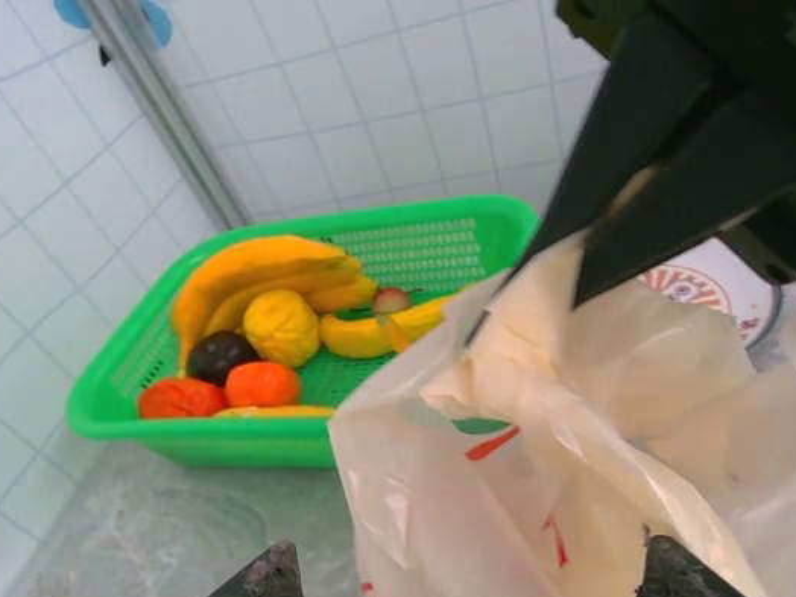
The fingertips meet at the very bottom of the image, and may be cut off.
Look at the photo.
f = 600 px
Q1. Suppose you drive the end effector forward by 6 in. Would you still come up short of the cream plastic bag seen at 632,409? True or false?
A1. False

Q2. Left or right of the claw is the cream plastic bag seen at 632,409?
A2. From what I can see, right.

